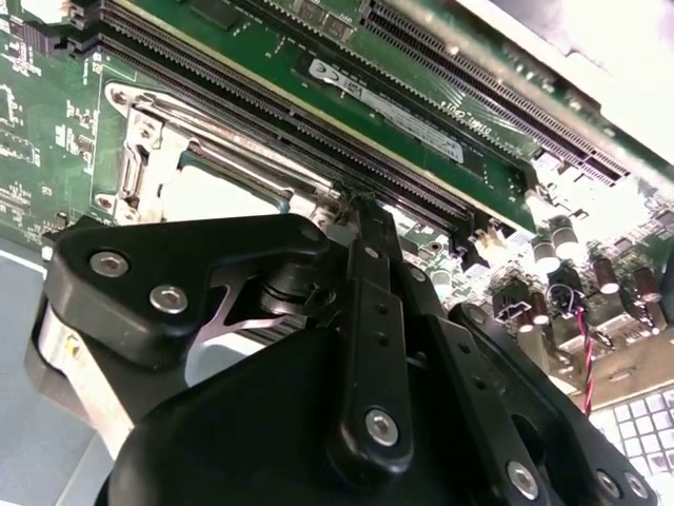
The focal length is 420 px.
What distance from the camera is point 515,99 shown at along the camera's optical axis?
0.110 m

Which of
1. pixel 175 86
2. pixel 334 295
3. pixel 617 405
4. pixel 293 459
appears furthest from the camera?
pixel 617 405

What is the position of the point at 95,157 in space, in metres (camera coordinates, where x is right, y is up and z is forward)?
(-0.094, 0.036, 0.162)

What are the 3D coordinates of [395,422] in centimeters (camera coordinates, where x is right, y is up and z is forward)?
(1.0, -2.8, 6.7)

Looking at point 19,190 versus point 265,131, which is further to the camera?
point 19,190

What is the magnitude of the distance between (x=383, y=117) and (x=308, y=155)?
40 millimetres

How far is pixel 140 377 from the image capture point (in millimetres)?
72

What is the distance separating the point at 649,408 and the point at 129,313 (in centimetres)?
17.5

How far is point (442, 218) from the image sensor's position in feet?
0.493

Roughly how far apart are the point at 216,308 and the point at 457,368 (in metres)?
0.056

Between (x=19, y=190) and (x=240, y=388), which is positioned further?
(x=19, y=190)

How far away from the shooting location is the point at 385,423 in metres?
0.066

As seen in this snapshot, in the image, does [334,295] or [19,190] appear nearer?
[334,295]

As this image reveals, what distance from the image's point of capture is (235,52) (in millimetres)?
95

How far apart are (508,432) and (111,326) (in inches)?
2.85

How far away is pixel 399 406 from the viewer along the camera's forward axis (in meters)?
0.070

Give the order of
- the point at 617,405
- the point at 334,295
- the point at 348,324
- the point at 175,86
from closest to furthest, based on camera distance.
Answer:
the point at 348,324 → the point at 334,295 → the point at 175,86 → the point at 617,405

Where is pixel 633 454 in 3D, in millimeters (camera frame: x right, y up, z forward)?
(106, -73, 147)

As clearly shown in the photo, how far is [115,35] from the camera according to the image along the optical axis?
12.3 centimetres

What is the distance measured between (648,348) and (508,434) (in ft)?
0.399

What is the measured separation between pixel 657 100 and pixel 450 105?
0.081m

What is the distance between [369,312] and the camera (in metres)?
0.091

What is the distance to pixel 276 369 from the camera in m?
0.075
